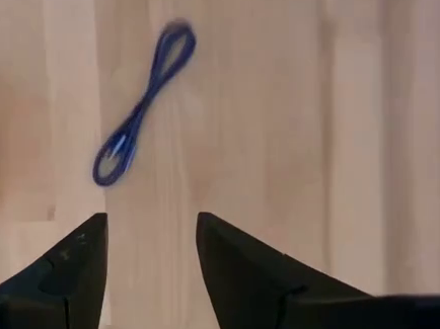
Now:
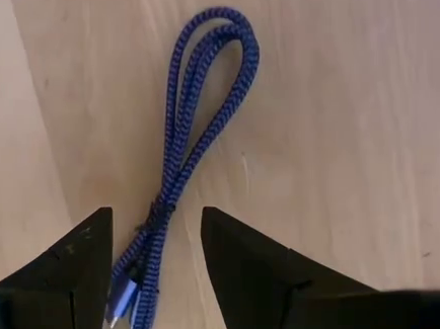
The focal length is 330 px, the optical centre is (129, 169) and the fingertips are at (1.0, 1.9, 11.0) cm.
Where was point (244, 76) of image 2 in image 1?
[187, 51]
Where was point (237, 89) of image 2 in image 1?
[183, 59]
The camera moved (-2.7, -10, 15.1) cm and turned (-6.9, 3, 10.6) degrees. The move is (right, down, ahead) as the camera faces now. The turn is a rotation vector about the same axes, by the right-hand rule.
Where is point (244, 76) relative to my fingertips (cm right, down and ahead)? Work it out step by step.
Match in image 1: (187, 51)
Lens distortion: small
Without the rotation = (187, 51) rotated by (6.9, -3, -10.6) degrees = (145, -3)
Parallax in x = 145 - 244 = -99 px
Pixels from centre = 145 - 129 = 16 px
Depth = (focal length × move right - pixels from centre × move ahead) / parallax = (330 × (-2.7) - 16 × 15.1) / (-99) = (-891 - 241.6) / (-99) = -1132.6 / (-99) = 11.4 cm
Right of the camera = (x - centre x) × depth / focal length = (244 - 129) × 11.4 / 330 = 4.0 cm
Down from the camera = (y - centre y) × depth / focal length = (76 - 169) × 11.4 / 330 = -3.2 cm
From the fingertips = (right, down, depth) - fingertips = (4.0, -3.2, 11.4) - (1.0, 1.9, 11.0) = (3.0, -5.1, 0.4) cm
Between the fingers? no
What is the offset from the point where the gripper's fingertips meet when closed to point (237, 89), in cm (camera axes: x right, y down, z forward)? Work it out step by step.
Match in image 1: (183, 59)
Lens distortion: small
Without the rotation = (183, 59) rotated by (6.9, -3, -10.6) degrees = (142, 7)
Parallax in x = 142 - 237 = -95 px
Pixels from centre = 142 - 129 = 13 px
Depth = (focal length × move right - pixels from centre × move ahead) / parallax = (330 × (-2.7) - 13 × 15.1) / (-95) = (-891 - 196.3) / (-95) = -1087.3 / (-95) = 11.4 cm
Right of the camera = (x - centre x) × depth / focal length = (237 - 129) × 11.4 / 330 = 3.7 cm
Down from the camera = (y - centre y) × depth / focal length = (89 - 169) × 11.4 / 330 = -2.8 cm
From the fingertips = (right, down, depth) - fingertips = (3.7, -2.8, 11.4) - (1.0, 1.9, 11.0) = (2.7, -4.7, 0.4) cm
Between the fingers? no
